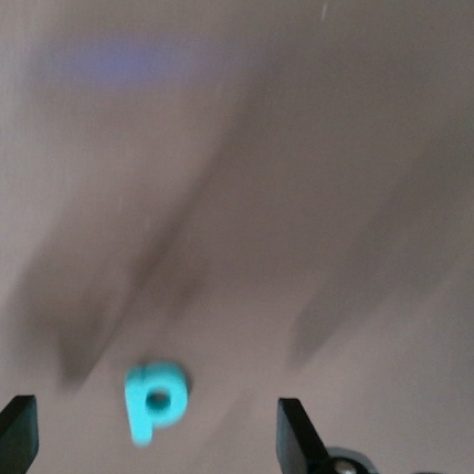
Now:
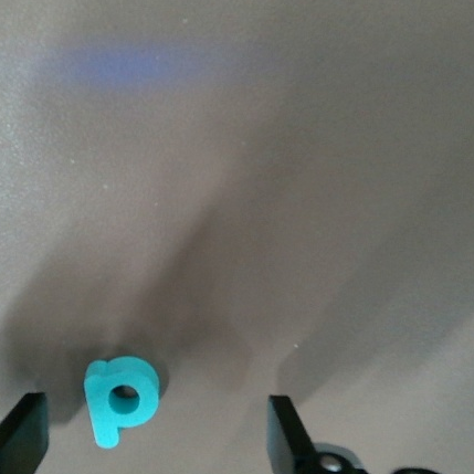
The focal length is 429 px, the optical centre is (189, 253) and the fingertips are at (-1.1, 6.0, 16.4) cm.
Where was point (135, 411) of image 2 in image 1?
[168, 412]
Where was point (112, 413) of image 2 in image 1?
[147, 415]
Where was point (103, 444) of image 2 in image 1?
[139, 442]
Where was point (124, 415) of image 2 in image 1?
[158, 416]
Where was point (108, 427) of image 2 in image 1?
[144, 427]
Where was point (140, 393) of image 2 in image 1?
[172, 398]
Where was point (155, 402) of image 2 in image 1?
[184, 402]
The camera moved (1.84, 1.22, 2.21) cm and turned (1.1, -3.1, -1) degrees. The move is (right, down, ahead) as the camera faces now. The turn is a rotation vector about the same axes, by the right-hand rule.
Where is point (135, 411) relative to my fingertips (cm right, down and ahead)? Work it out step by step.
In image 1: (168, 412)
Lens distortion: small
With the camera's turn undone = (168, 412) rotated by (-1.1, 3.1, 1) degrees = (188, 421)
Shift in x = 188 - 135 = 53 px
Pixels from centre = 188 - 189 = -1 px
Depth = (focal length * move right - pixels from centre * move ahead) / shift = (429 * 1.84 - (-1) * 2.21) / 53 = (789.36 - (-2.21)) / 53 = 791.57 / 53 = 14.9 cm
Right of the camera = (x - centre x) * depth / focal length = (135 - 189) * 14.9 / 429 = -1.9 cm
Down from the camera = (y - centre y) * depth / focal length = (411 - 253) * 14.9 / 429 = 5.5 cm
From the fingertips = (right, down, depth) - fingertips = (-1.9, 5.5, 14.9) - (-1.1, 6.0, 16.4) = (-0.8, -0.5, -1.5) cm
Would closing now pinch that exact spot? yes
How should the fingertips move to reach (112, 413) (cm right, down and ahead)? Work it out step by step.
In image 1: (147, 415)
Lens distortion: small
With the camera's turn undone = (147, 415) rotated by (-1.1, 3.1, 1) degrees = (167, 423)
Shift in x = 167 - 112 = 55 px
Pixels from centre = 167 - 189 = -22 px
Depth = (focal length * move right - pixels from centre * move ahead) / shift = (429 * 1.84 - (-22) * 2.21) / 55 = (789.36 - (-48.62)) / 55 = 837.98 / 55 = 15.2 cm
Right of the camera = (x - centre x) * depth / focal length = (112 - 189) * 15.2 / 429 = -2.7 cm
Down from the camera = (y - centre y) * depth / focal length = (413 - 253) * 15.2 / 429 = 5.7 cm
From the fingertips = (right, down, depth) - fingertips = (-2.7, 5.7, 15.2) - (-1.1, 6.0, 16.4) = (-1.6, -0.3, -1.2) cm
Would closing now pinch that exact spot? yes
